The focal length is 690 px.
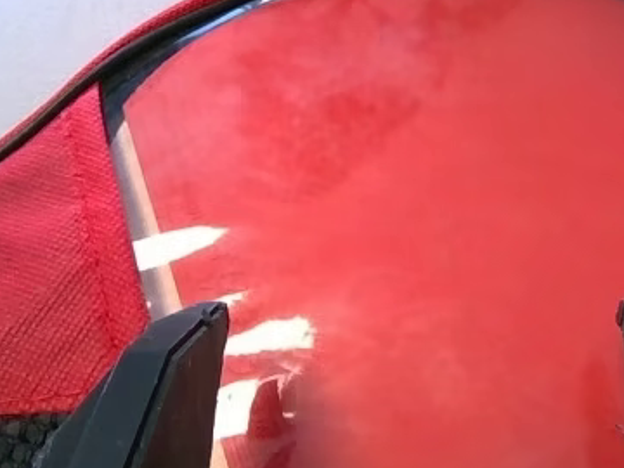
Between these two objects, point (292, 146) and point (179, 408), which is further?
point (292, 146)

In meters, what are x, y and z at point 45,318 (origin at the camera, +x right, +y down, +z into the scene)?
(-0.059, 0.019, 0.156)

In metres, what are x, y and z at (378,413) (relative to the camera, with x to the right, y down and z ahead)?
(0.015, 0.039, 0.146)

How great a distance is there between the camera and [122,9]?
0.722 feet

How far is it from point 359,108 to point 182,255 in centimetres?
5.8

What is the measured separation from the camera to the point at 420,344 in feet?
0.50

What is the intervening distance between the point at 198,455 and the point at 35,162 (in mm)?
103

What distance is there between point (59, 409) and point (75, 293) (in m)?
0.03

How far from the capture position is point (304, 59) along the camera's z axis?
186mm

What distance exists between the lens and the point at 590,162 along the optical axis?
0.17 metres

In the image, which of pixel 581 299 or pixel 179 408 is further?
pixel 581 299

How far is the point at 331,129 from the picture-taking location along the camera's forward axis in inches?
6.94

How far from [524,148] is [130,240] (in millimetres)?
99

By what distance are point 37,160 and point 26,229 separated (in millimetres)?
20

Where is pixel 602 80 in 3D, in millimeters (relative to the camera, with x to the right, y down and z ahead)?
(76, -40, 176)

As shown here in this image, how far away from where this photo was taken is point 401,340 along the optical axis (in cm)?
15.2

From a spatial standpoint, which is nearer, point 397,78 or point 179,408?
point 179,408

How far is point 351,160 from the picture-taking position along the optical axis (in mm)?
172

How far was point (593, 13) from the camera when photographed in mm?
183

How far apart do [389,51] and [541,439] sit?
0.11 m

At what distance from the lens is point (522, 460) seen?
139 mm
